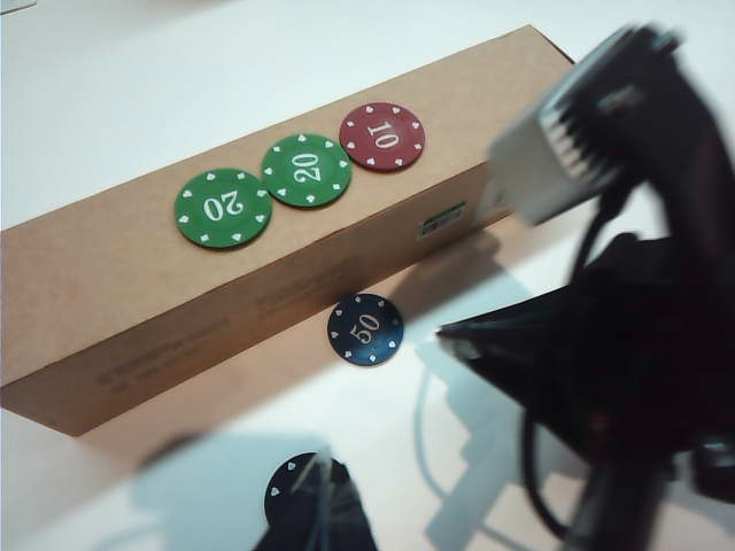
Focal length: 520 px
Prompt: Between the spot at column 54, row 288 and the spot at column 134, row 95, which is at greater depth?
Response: the spot at column 134, row 95

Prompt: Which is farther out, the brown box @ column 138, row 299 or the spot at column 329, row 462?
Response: the spot at column 329, row 462

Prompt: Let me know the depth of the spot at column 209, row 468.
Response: approximately 9 inches

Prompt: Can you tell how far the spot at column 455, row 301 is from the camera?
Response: approximately 11 inches

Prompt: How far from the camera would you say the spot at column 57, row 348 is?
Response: approximately 7 inches

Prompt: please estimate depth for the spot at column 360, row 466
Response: approximately 9 inches

